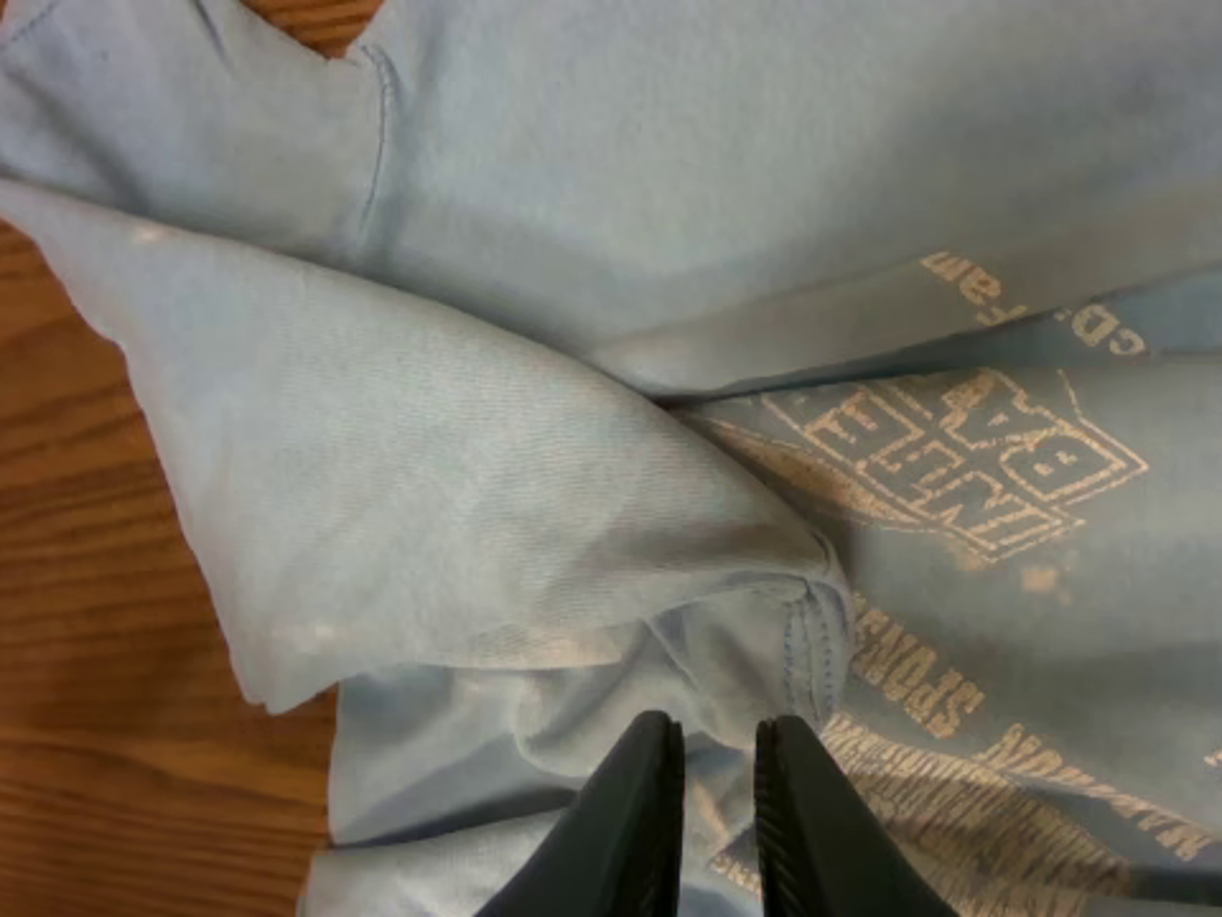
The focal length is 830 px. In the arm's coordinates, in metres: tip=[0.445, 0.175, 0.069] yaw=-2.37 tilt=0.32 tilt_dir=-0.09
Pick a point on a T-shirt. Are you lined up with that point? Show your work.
T-shirt: at (866, 365)
Spot straight below the gripper: (783, 589)
Error right in the picture ≈ 0.012 m
Error up in the picture ≈ 0.040 m
Picture right, in the arm's axes = (cos(yaw), sin(yaw)) = (cos(-2.37), sin(-2.37)) = (-0.717, -0.697)
Picture up, in the arm's axes = (-sin(yaw), cos(yaw)) = (0.697, -0.717)
Move = error right × picture right + error up × picture up = 0.012 × (-0.717, -0.697) + 0.040 × (0.697, -0.717) = (0.019, -0.037) m
Goal = tip + move = (0.445, 0.175) + (0.019, -0.037) = (0.464, 0.138) m
Length of the move = √(0.019² + (-0.037)²) = 0.042 m
Lined up (within 0.02 m)? 0.042 ≥ 0.02, so no
